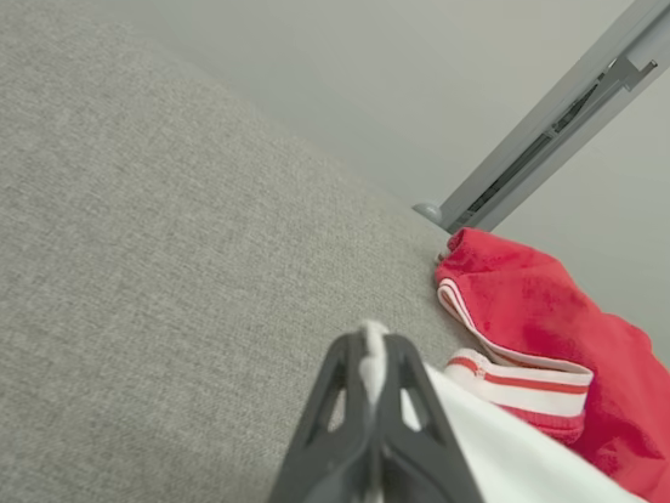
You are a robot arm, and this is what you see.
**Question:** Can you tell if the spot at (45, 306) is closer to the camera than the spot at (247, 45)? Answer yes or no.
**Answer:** Yes

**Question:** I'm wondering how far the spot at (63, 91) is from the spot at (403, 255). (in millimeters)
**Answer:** About 163 mm

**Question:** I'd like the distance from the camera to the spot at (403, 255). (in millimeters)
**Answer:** About 301 mm

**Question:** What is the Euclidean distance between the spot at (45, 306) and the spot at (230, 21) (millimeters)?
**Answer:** About 506 mm

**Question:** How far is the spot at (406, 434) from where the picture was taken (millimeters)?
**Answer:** About 79 mm

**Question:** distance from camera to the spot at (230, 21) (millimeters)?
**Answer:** About 604 mm

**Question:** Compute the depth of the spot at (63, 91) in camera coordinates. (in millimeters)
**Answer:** About 233 mm

